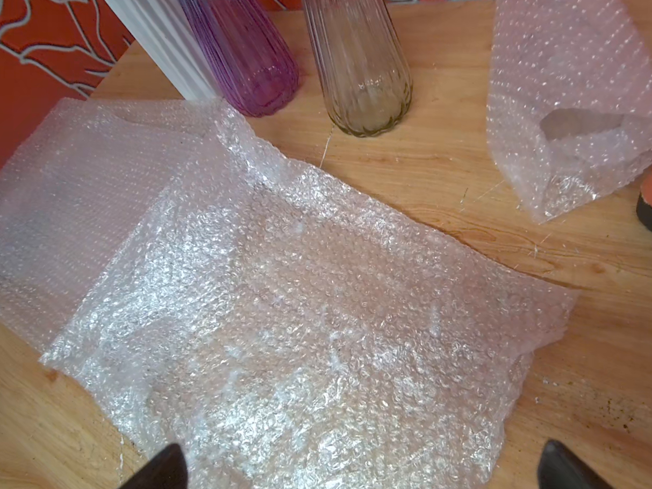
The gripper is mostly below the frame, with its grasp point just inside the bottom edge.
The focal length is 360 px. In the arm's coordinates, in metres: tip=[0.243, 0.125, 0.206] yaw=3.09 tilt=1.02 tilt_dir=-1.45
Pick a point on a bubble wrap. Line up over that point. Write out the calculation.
Bubble wrap: pixel (276, 327)
Where the gripper would land: (440, 477)
Gap right in the image ≈ -0.142 m
Gap up in the image ≈ 0.116 m
Image right, in the arm's axes = (cos(yaw), sin(yaw)) = (cos(3.09), sin(3.09)) = (-0.999, 0.052)
Image up, in the arm's axes = (-sin(yaw), cos(yaw)) = (-0.052, -0.999)
Move = gap right · image right + gap up · image up = -0.142 · (-0.999, 0.052) + 0.116 · (-0.052, -0.999) = (0.136, -0.123) m
Goal = tip + move = (0.243, 0.125) + (0.136, -0.123) = (0.379, 0.002) m
Length of the move = √(0.136² + (-0.123)²) = 0.183 m
Lined up to begin with (within 0.02 m)? 0.183 ≥ 0.02, so no
